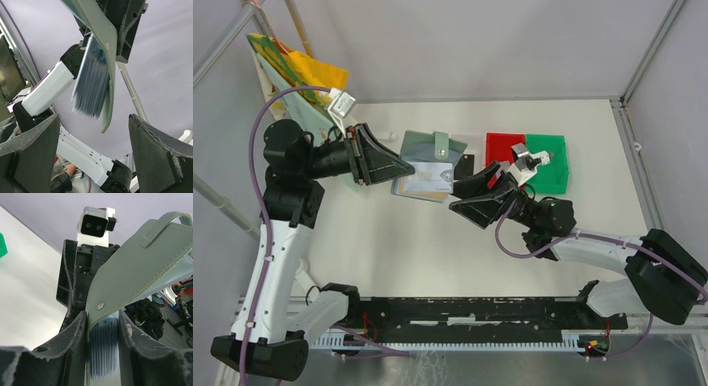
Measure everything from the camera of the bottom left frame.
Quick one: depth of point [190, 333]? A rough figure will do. about 4002 mm
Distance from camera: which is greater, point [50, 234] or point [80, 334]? point [50, 234]
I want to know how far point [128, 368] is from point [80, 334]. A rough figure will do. about 32 mm
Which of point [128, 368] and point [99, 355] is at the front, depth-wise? point [128, 368]
